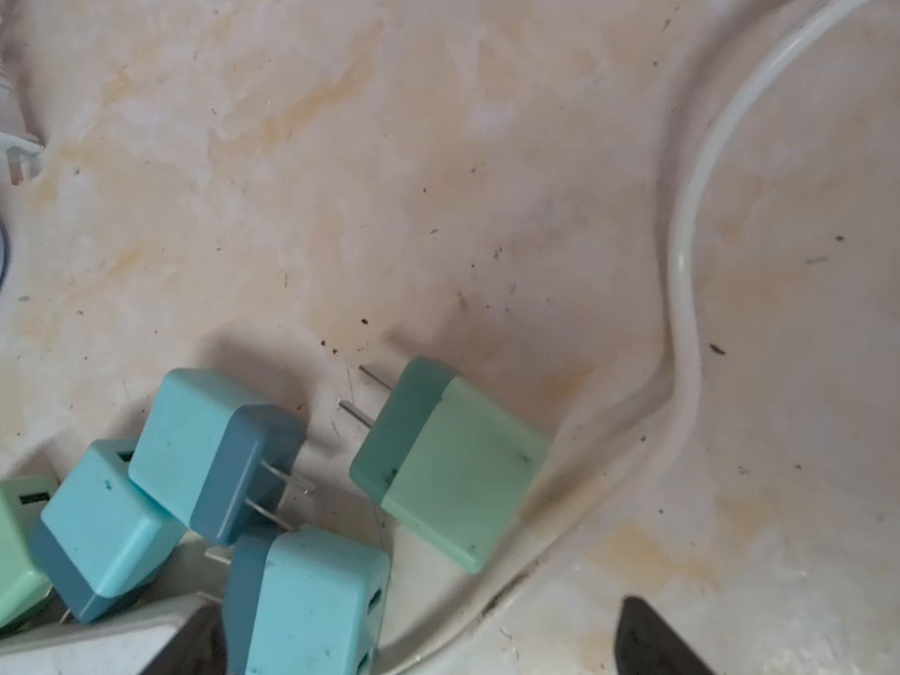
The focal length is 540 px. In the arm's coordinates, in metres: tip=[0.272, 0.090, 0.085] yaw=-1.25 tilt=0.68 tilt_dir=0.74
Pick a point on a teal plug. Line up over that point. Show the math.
Teal plug: pixel (306, 625)
Where the gripper would land: (471, 562)
Error right in the picture ≈ -0.050 m
Error up in the picture ≈ -0.020 m
Picture right, in the arm's axes = (cos(yaw), sin(yaw)) = (cos(-1.25), sin(-1.25)) = (0.315, -0.949)
Picture up, in the arm's axes = (-sin(yaw), cos(yaw)) = (0.949, 0.315)
Move = error right × picture right + error up × picture up = -0.050 × (0.315, -0.949) + (-0.020) × (0.949, 0.315) = (-0.035, 0.041) m
Goal = tip + move = (0.272, 0.090) + (-0.035, 0.041) = (0.237, 0.131) m
Distance to move = √((-0.035)² + 0.041²) = 0.054 m
Lined up to begin with (within 0.02 m)? 0.054 ≥ 0.02, so no
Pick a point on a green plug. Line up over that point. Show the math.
Green plug: pixel (447, 463)
Where the gripper would land: (471, 562)
Error right in the picture ≈ -0.006 m
Error up in the picture ≈ 0.024 m
Picture right, in the arm's axes = (cos(yaw), sin(yaw)) = (cos(-1.25), sin(-1.25)) = (0.315, -0.949)
Picture up, in the arm's axes = (-sin(yaw), cos(yaw)) = (0.949, 0.315)
Move = error right × picture right + error up × picture up = -0.006 × (0.315, -0.949) + 0.024 × (0.949, 0.315) = (0.021, 0.013) m
Goal = tip + move = (0.272, 0.090) + (0.021, 0.013) = (0.293, 0.103) m
Distance to move = √(0.021² + 0.013²) = 0.025 m
Lined up to begin with (within 0.02 m)? 0.025 ≥ 0.02, so no
